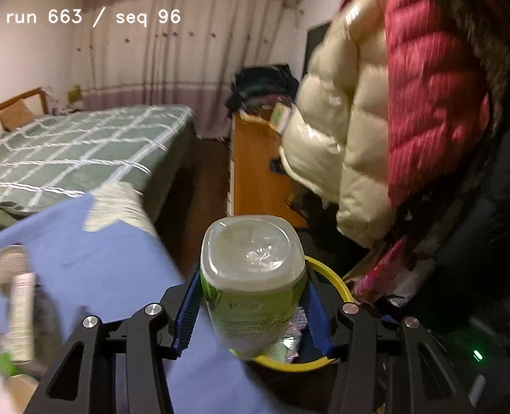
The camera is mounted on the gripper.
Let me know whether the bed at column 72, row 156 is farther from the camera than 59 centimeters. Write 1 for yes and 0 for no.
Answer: 1
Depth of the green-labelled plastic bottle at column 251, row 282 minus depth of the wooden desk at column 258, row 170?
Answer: roughly -90.6 centimeters
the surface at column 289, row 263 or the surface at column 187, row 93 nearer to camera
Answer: the surface at column 289, row 263
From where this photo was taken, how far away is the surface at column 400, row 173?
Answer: roughly 23.5 centimeters
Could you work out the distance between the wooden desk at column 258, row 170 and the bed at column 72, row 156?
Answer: roughly 107.5 centimeters
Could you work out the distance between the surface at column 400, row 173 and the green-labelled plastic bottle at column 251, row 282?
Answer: roughly 25.0 centimeters
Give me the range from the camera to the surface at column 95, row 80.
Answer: roughly 210.1 centimeters
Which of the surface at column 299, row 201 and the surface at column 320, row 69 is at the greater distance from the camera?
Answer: the surface at column 299, row 201
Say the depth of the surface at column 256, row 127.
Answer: roughly 159.1 centimeters
